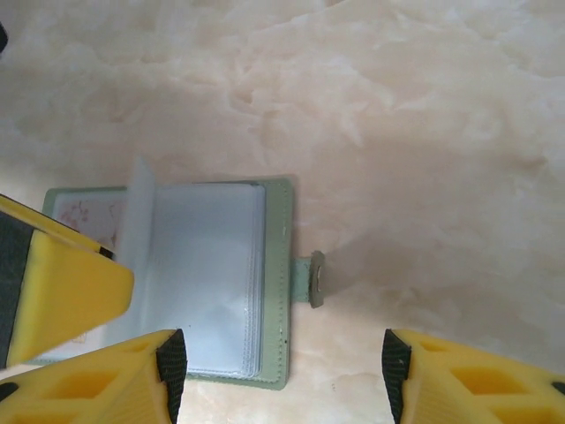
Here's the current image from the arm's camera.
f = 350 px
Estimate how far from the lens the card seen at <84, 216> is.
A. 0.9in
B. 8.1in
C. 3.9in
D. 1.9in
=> B. 8.1in
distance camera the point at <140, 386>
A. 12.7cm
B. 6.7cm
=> B. 6.7cm
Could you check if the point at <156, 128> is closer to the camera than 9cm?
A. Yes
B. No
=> B. No
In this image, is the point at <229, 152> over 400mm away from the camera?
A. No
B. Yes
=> A. No
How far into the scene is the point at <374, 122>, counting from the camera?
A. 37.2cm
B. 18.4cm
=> B. 18.4cm
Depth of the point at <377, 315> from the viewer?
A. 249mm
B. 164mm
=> B. 164mm
